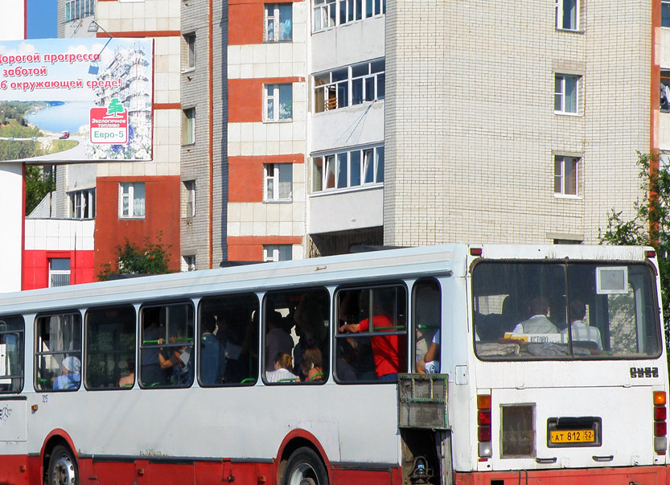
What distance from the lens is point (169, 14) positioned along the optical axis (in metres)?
49.5

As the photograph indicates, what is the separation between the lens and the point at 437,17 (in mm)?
39722

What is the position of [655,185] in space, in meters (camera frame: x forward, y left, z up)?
(23.89, -5.79, 1.03)

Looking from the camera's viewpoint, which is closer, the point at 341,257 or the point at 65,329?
the point at 341,257

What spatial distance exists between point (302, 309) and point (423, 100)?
87.7 feet

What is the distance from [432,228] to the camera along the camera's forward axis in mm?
39131

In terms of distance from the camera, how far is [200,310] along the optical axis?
48.3 feet

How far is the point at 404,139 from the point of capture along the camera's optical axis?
39576 millimetres

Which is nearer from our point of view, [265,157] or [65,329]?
[65,329]

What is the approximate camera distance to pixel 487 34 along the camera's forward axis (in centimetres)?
4040

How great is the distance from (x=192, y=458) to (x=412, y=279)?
13.7ft

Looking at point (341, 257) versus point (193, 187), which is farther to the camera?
point (193, 187)

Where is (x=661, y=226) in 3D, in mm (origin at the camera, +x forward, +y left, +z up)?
(24280, -5988, 294)

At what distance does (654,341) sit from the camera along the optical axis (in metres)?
12.6

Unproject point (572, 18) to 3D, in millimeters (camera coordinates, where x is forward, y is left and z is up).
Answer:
(42155, -7553, 7119)

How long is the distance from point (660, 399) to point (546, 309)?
144 centimetres

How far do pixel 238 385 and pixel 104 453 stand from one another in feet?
9.33

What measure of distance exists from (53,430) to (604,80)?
28543 millimetres

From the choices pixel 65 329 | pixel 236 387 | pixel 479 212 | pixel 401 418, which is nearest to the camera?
pixel 401 418

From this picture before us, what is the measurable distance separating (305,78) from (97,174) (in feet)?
34.8

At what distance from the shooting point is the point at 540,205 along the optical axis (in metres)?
41.2

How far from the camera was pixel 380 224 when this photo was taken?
40228mm

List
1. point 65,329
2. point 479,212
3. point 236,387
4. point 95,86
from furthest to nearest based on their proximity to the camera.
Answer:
1. point 479,212
2. point 95,86
3. point 65,329
4. point 236,387
